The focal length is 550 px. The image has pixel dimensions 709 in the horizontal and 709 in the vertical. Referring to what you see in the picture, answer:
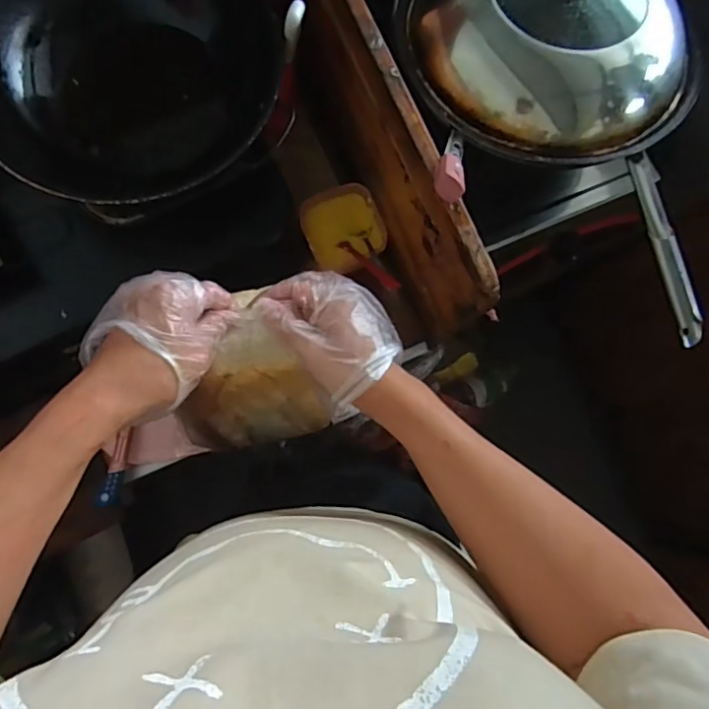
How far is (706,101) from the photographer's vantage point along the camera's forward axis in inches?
27.88

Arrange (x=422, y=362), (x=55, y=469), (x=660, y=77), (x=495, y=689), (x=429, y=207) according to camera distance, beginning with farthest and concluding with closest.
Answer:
1. (x=422, y=362)
2. (x=660, y=77)
3. (x=429, y=207)
4. (x=55, y=469)
5. (x=495, y=689)

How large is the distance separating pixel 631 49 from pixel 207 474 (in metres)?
1.052

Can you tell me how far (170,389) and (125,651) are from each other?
0.170 metres

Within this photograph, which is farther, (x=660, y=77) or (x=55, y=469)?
(x=660, y=77)

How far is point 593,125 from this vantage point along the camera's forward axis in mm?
610

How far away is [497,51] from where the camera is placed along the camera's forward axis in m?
0.628

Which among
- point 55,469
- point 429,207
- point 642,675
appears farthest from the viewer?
point 429,207

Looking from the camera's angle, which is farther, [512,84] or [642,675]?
[512,84]

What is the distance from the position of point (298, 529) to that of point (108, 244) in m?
0.453

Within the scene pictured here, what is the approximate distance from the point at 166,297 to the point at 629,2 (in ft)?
1.762

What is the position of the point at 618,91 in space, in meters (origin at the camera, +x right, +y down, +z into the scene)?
(0.281, -0.284, 0.600)

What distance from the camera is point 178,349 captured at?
38.3 centimetres

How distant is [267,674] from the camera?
243 millimetres

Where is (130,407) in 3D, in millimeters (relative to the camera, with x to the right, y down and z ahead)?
(-153, 35, 370)

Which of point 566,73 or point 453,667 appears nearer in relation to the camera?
point 453,667

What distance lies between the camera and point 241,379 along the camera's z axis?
18.97 inches

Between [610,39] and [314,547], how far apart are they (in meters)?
0.555

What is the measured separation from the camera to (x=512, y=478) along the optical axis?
38.9 cm

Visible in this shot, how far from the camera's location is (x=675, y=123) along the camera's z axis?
58.4cm

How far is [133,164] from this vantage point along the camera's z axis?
0.592 metres

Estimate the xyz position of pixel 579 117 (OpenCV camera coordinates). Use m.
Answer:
(0.245, -0.262, 0.616)

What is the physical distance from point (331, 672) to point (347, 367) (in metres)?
0.223
